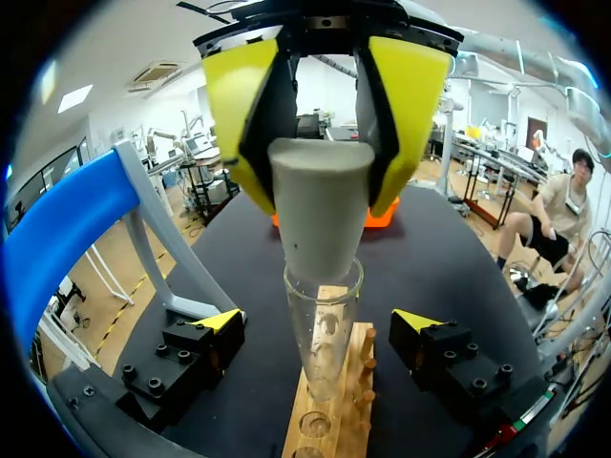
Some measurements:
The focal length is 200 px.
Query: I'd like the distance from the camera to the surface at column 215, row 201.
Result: about 90.8 in
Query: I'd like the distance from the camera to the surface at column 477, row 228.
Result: about 64.7 in
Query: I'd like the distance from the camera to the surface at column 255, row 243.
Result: about 16.3 in
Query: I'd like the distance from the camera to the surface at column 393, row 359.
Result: about 8.0 in
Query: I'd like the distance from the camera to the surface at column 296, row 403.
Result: about 6.3 in
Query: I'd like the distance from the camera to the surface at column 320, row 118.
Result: about 131.4 in
